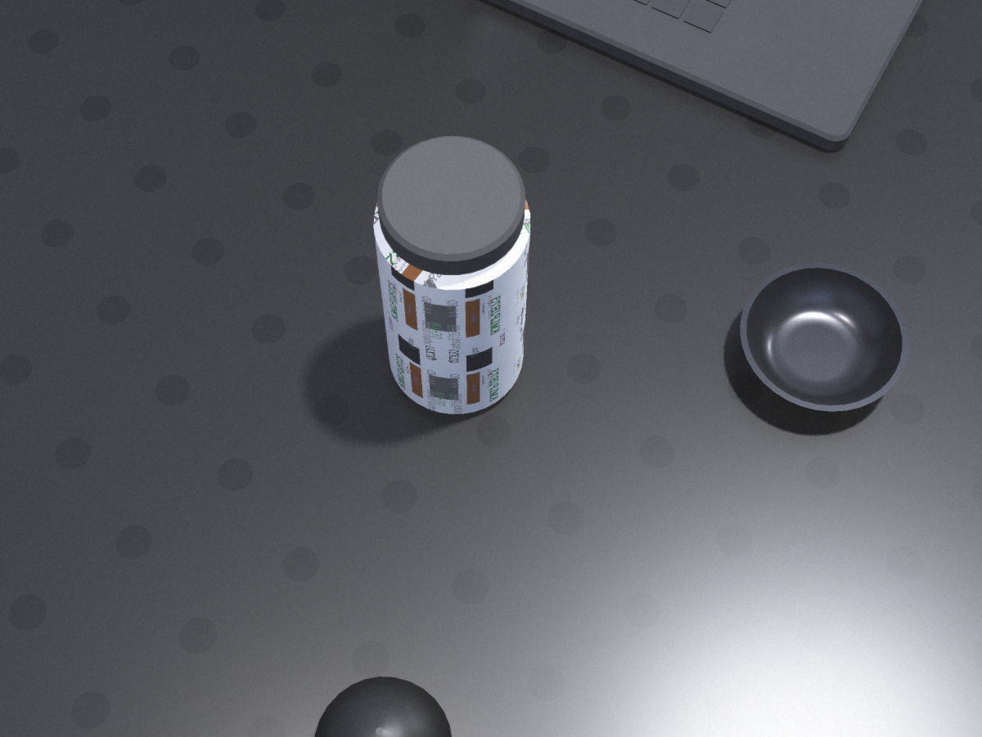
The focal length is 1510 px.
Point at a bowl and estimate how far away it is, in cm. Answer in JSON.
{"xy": [824, 336], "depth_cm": 73.2}
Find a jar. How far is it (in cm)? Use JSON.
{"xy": [453, 272], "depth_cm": 59.7}
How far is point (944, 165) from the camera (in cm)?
78.1
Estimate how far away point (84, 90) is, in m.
0.799
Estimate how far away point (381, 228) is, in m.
0.606
